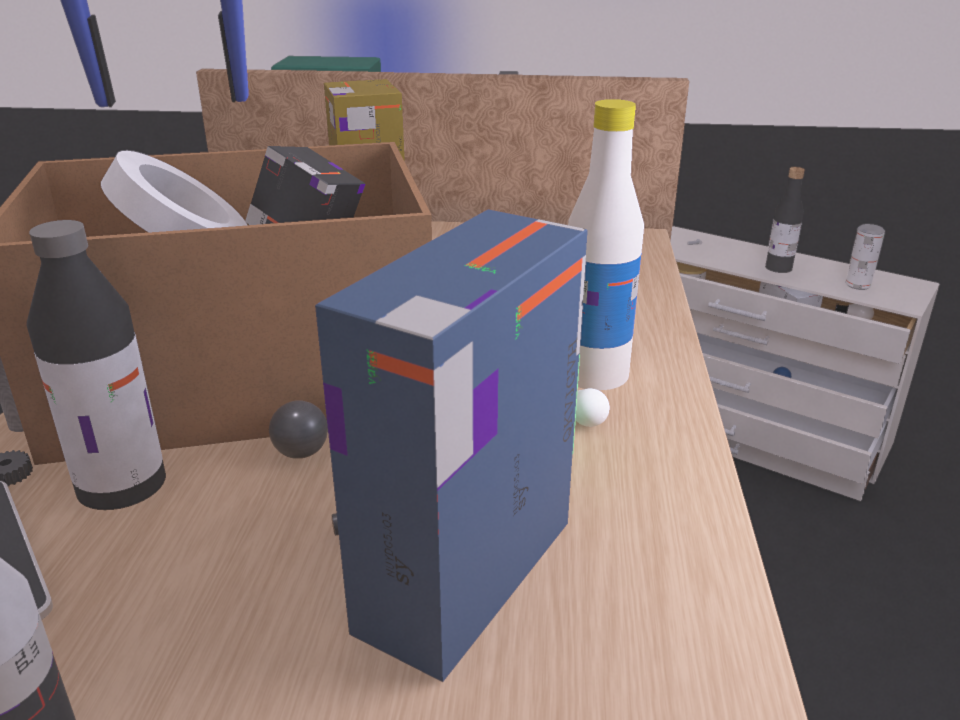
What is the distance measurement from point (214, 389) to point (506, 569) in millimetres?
270

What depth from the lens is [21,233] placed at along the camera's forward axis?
631mm

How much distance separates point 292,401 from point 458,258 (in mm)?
248

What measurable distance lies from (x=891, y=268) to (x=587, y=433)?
9.102ft

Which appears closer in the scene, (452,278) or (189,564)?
(452,278)

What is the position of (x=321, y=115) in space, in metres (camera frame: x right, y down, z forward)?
(-0.198, -0.305, 1.055)

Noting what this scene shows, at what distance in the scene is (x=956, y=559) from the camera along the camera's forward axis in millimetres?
1714

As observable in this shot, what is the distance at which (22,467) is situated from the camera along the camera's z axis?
60.2 cm

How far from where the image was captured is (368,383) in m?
0.382

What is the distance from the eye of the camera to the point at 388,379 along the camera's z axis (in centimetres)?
37.4

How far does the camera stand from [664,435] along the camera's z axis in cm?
65.6

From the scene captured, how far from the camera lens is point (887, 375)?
180.2 centimetres

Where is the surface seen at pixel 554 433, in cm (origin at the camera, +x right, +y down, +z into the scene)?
(4.4, 4.3, 49.9)

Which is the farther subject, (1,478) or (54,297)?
(1,478)

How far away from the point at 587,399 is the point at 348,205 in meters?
0.236

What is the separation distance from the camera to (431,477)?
0.387 m
